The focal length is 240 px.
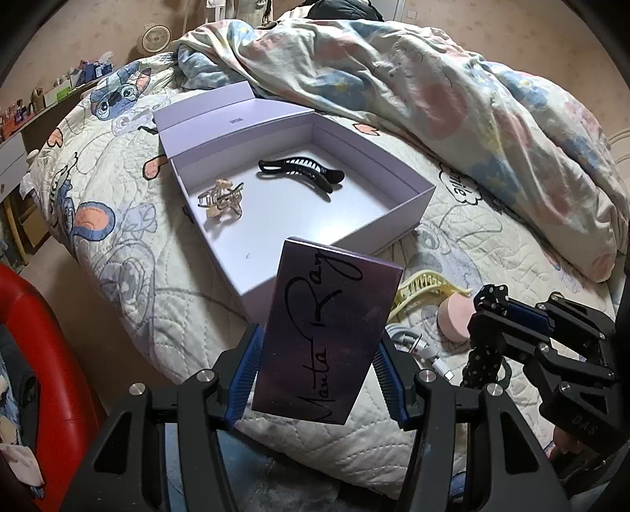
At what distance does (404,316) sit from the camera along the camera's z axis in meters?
0.218

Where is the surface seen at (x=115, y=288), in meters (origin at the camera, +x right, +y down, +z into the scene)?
(-0.198, 0.022, 0.181)

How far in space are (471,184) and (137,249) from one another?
53.9cm

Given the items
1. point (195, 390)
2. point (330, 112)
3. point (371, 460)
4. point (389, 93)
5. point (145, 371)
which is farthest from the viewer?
point (145, 371)

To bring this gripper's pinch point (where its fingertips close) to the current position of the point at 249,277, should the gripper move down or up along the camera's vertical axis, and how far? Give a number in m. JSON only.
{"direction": "up", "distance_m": 0.025}

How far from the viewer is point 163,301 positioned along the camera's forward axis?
7.09 inches

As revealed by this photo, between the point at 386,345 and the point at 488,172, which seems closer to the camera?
the point at 386,345

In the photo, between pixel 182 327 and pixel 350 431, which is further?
pixel 182 327

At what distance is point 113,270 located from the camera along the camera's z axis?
187 millimetres

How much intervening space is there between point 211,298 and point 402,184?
9.40 inches

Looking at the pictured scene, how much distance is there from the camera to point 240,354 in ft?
0.296

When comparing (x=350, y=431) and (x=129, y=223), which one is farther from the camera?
(x=129, y=223)

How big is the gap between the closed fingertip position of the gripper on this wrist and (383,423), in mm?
101

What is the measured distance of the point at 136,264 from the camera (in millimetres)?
195

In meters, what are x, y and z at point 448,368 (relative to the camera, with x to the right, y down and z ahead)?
(0.120, 0.091, 0.178)

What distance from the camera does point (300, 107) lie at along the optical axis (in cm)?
32.7

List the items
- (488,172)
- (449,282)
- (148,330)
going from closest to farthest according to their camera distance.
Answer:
(148,330)
(449,282)
(488,172)

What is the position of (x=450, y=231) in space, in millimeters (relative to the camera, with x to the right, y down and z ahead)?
(191, -50, 299)

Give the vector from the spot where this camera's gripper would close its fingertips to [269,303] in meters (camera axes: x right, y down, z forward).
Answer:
(-0.033, -0.008, 0.043)

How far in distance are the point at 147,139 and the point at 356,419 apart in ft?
1.761

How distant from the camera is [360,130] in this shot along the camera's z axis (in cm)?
41.1

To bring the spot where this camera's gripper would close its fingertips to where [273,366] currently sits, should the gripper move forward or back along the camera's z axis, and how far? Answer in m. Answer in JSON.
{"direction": "back", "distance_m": 0.029}

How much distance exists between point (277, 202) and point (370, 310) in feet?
0.685

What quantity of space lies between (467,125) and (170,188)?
50.1 centimetres

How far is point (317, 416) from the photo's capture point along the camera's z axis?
0.106 meters

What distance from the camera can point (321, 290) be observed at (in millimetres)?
96

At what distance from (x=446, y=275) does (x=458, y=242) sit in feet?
0.244
